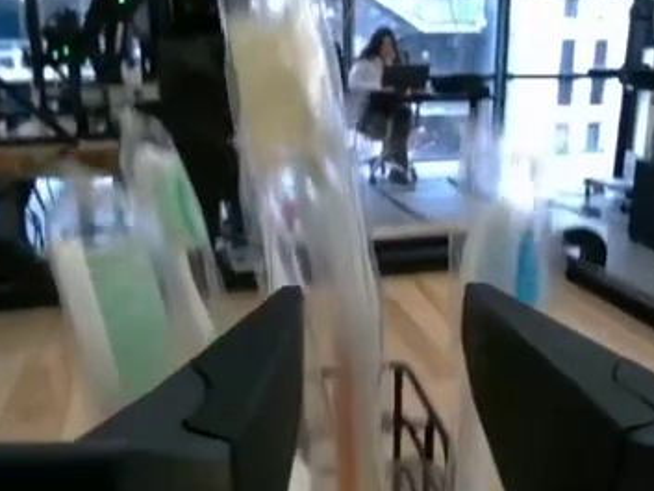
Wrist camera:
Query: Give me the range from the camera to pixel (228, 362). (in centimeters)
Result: 7.6 centimeters
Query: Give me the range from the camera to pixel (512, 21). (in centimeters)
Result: 466.2 centimeters
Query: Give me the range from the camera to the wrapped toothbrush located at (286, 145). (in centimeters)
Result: 14.8 centimeters
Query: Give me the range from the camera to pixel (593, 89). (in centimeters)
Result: 485.6 centimeters
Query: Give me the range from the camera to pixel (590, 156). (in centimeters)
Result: 472.6 centimeters
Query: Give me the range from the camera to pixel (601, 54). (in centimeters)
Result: 480.8 centimeters
